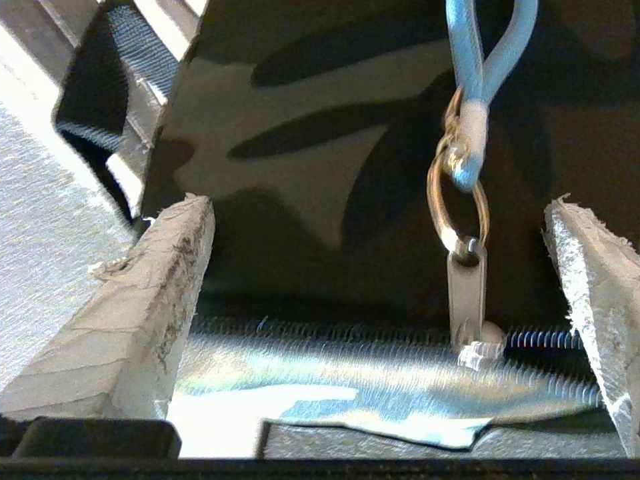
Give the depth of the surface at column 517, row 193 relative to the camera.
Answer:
Looks like 13.5 cm.
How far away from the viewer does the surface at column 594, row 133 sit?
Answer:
Close to 14.3 cm.
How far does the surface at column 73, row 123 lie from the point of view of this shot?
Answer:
I'd say 18.4 cm.
